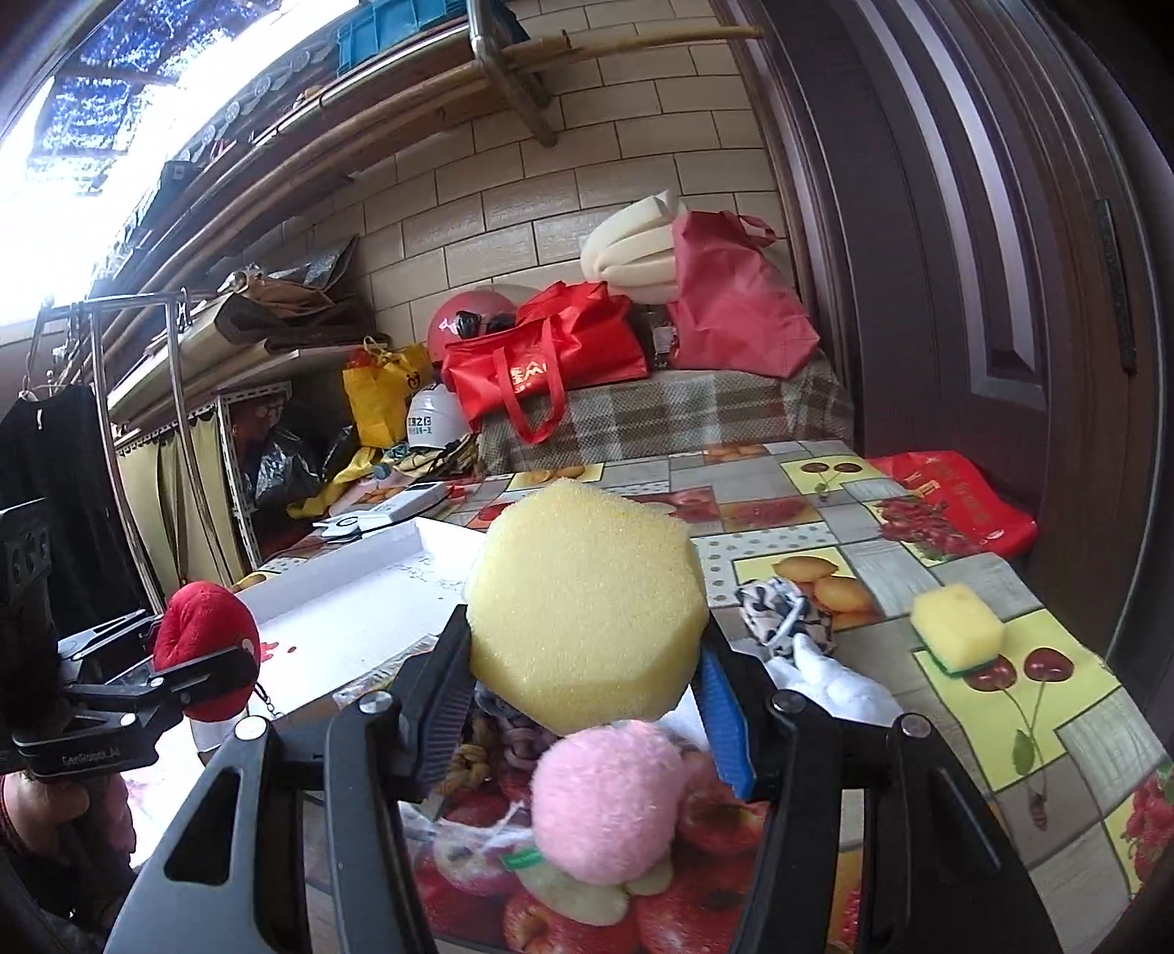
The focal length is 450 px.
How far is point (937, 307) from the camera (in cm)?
59.4
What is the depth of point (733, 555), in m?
0.388
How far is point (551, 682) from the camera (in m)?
0.095
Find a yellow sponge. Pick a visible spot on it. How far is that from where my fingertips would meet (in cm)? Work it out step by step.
Where the fingertips would meet: at (585, 623), depth ≈ 12.9 cm
Yellow sponge: at (585, 594), depth ≈ 10.4 cm
Forward = object depth − fingertip depth = 10.4 − 12.9 = -2.5 cm
Right of the fingertips ≈ 0.0 cm
Down from the fingertips ≈ -1.4 cm
Total distance = √(forward² + right² + down²) = √((-2.5)² + 0.0² + (-1.4)²) = 2.9 cm
